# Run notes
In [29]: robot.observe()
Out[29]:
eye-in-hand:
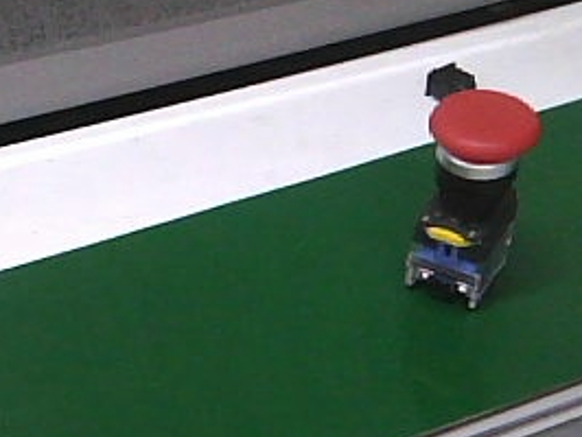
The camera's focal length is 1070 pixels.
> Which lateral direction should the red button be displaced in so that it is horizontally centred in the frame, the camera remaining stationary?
Left.
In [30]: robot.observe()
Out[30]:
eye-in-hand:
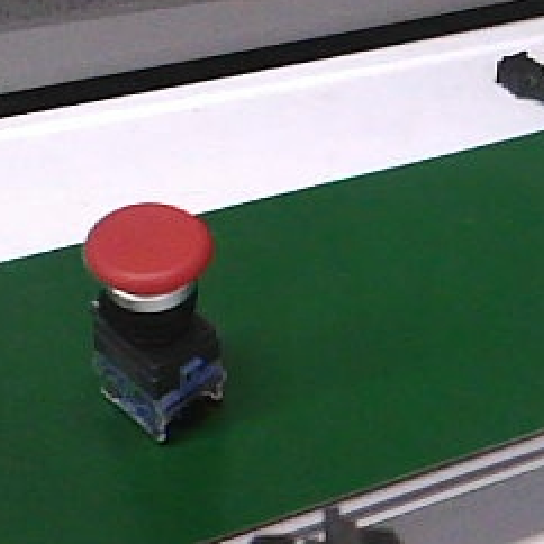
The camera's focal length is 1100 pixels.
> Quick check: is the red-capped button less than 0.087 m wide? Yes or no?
Yes.
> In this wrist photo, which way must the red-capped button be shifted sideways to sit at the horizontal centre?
Right.
